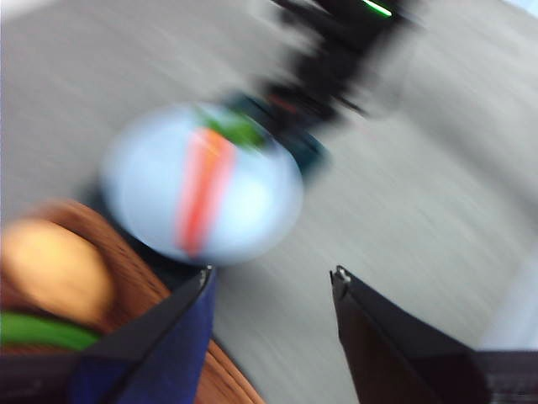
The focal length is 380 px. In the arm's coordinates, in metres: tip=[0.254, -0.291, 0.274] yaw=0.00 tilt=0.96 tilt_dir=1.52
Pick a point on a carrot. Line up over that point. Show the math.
Carrot: at (200, 189)
Where the gripper would land: (257, 393)
Offset right in the picture: about -0.070 m
Offset up in the picture: about 0.219 m
Picture right, in the arm's axes = (cos(yaw), sin(yaw)) = (cos(0.00), sin(0.00)) = (1.000, 0.000)
Picture up, in the arm's axes = (-sin(yaw), cos(yaw)) = (0.000, 1.000)
Move = offset right * picture right + offset up * picture up = -0.070 * (1.000, 0.000) + 0.219 * (0.000, 1.000) = (-0.070, 0.219) m
New position = tip + move = (0.254, -0.291) + (-0.070, 0.219) = (0.184, -0.072) m
Length of the move = sqrt((-0.070)^2 + 0.219^2) = 0.230 m
Lined up before moving (within 0.02 m)? 0.230 >= 0.02, so no
